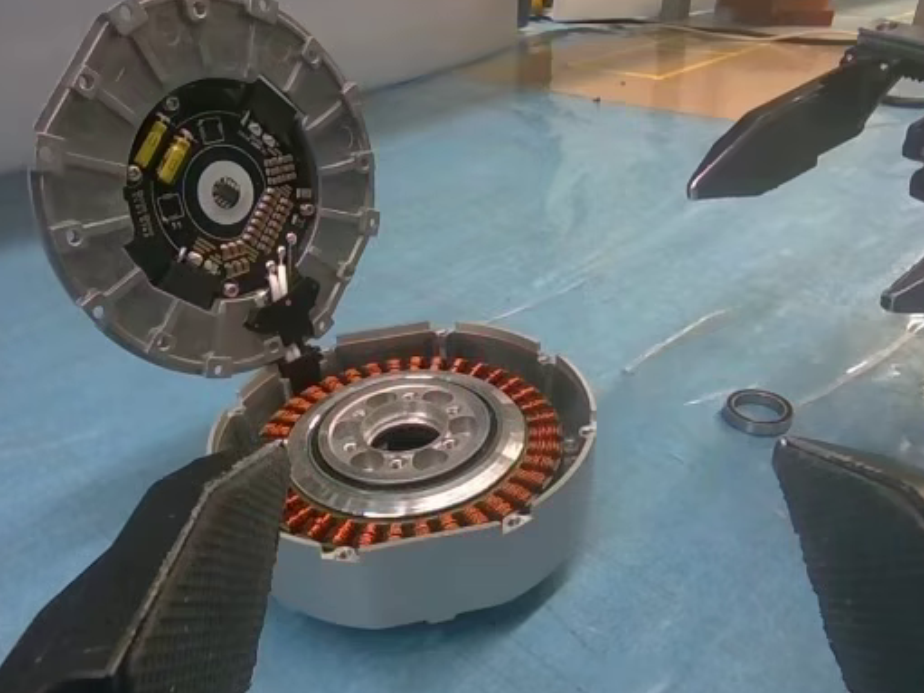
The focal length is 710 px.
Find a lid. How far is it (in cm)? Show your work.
Pixel: (201, 176)
Endpoints: (123, 345), (287, 16)
Size in the image = sqrt((287 - 123)**2 + (345 - 16)**2) = 368 px
Actual size ~ 9.3 cm
Distance = focal length * actual size / size in the image = 710 * 9.3 / 368 = 17.9 cm
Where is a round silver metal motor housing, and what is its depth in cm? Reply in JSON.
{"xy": [434, 578], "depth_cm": 14.9}
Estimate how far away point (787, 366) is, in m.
0.249
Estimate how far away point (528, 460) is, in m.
0.169
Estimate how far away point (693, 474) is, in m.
0.203
